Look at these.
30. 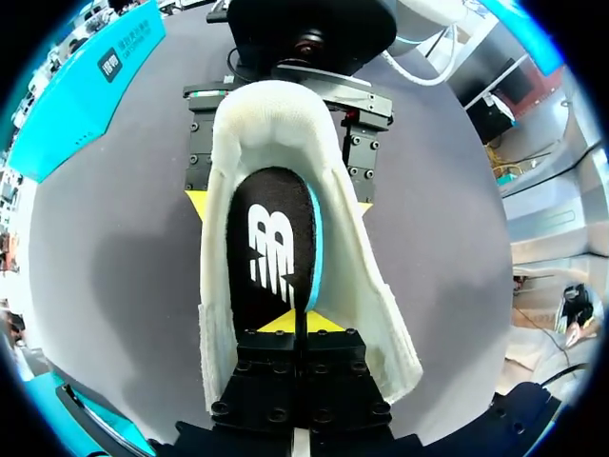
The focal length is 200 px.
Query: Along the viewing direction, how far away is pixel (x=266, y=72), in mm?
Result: 88 mm
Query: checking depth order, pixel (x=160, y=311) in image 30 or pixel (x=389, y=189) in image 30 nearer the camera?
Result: Pixel (x=160, y=311) in image 30
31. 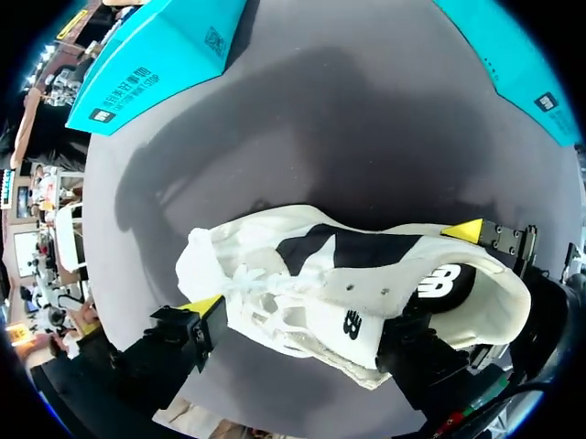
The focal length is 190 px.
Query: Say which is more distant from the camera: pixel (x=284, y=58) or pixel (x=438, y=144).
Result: Pixel (x=284, y=58)
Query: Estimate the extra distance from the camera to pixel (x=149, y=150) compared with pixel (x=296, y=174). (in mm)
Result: 48 mm
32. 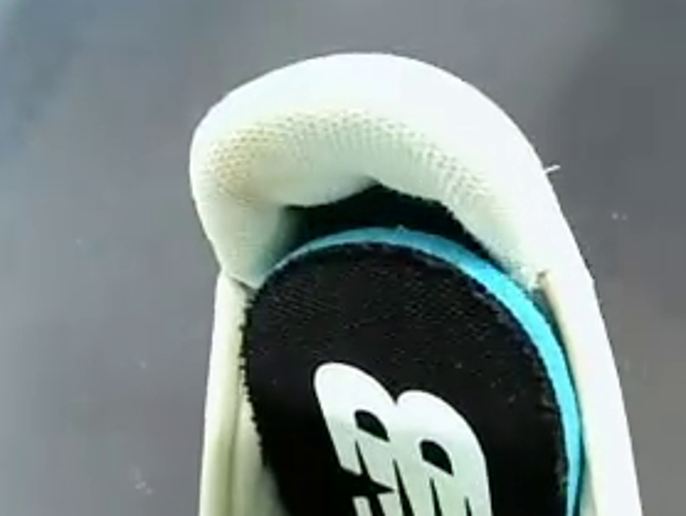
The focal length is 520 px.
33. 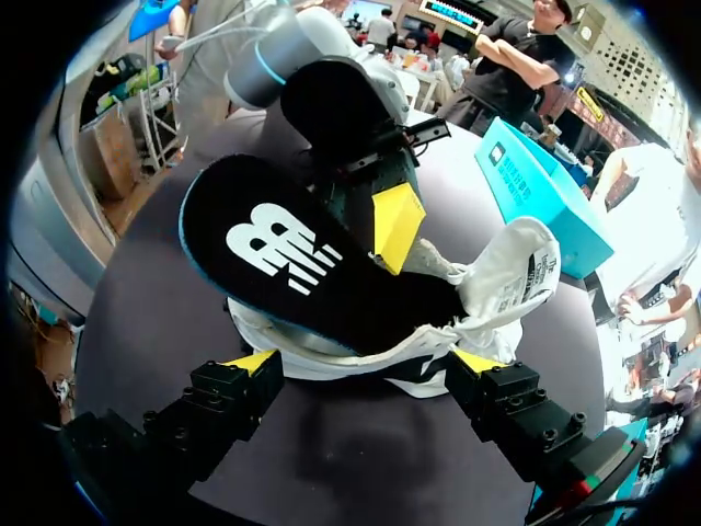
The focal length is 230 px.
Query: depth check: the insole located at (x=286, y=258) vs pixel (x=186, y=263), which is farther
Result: Pixel (x=186, y=263)
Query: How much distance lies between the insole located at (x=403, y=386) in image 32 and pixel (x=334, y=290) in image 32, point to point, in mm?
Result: 18 mm
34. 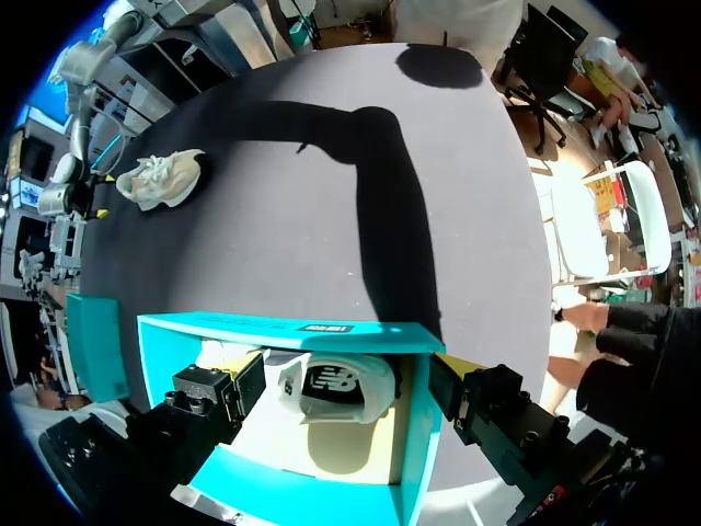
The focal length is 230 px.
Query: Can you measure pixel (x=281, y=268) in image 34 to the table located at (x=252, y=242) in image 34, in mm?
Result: 68 mm
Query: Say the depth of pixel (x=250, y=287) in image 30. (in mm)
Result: 106 mm
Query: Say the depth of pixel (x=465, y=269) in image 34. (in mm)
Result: 295 mm
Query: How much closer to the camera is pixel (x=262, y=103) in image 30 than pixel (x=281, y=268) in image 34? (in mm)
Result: 279 mm
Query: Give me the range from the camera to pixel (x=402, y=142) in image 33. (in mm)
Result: 137 mm
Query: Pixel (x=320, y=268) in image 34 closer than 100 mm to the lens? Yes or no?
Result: No
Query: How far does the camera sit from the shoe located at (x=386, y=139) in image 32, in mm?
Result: 60 mm
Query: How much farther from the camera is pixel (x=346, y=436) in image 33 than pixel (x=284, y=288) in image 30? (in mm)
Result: 63 mm
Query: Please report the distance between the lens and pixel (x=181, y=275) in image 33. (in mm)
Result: 198 mm
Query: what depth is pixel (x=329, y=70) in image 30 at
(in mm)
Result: 89 mm
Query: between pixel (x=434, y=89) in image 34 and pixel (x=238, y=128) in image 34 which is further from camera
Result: Pixel (x=238, y=128) in image 34
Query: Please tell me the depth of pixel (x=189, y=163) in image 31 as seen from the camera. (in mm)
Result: 208 mm
